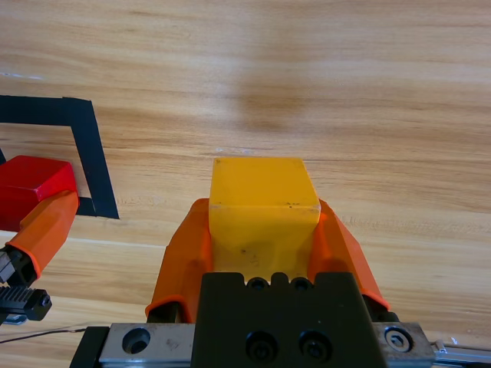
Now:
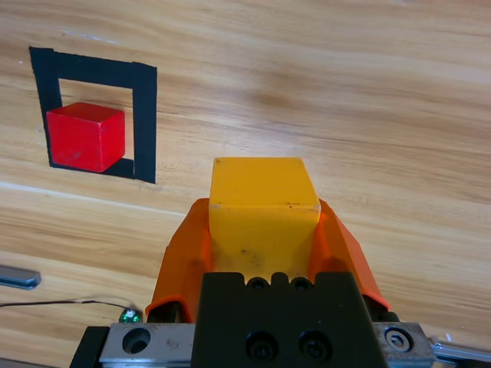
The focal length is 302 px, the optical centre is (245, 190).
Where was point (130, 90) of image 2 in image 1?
[68, 128]
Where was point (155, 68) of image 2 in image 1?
[89, 102]
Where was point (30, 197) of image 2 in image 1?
out of view
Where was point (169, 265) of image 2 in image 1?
on the gripper
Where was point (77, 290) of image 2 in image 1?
[69, 319]
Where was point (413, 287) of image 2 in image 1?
[411, 298]
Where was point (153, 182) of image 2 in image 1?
[117, 217]
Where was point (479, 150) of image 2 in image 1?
[479, 158]
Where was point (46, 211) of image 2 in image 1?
hidden
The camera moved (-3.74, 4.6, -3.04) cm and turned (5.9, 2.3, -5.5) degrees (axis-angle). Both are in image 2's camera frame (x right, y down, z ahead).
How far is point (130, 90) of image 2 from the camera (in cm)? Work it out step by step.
Same point in image 1: (68, 128)
Lens distortion: small
With the camera's turn undone = (68, 128) rotated by (-5.9, -2.3, 5.5) degrees = (60, 141)
Shift in x = 60 - 130 = -70 px
Pixels from centre = 60 - 245 = -185 px
Depth = (focal length * move right - pixels from centre * move ahead) / shift = (302 * (-3.74) - (-185) * (-3.04)) / (-70) = (-1129.48 - 562.4) / (-70) = -1691.88 / (-70) = 24.2 cm
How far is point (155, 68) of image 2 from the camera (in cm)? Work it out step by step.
Same point in image 1: (89, 102)
Lens distortion: small
With the camera's turn undone = (89, 102) rotated by (-5.9, -2.3, 5.5) degrees = (86, 118)
Shift in x = 86 - 155 = -69 px
Pixels from centre = 86 - 245 = -159 px
Depth = (focal length * move right - pixels from centre * move ahead) / shift = (302 * (-3.74) - (-159) * (-3.04)) / (-69) = (-1129.48 - 483.36) / (-69) = -1612.84 / (-69) = 23.4 cm
